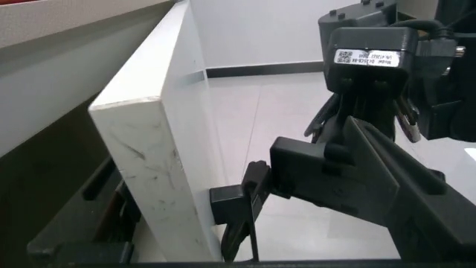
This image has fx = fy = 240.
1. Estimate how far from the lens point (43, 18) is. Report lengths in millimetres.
It's about 209 mm away.
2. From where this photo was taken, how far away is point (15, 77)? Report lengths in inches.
It's about 7 in away.
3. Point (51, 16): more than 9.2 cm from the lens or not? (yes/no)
Yes
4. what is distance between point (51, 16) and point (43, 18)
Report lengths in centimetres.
Straight line: 1 cm.
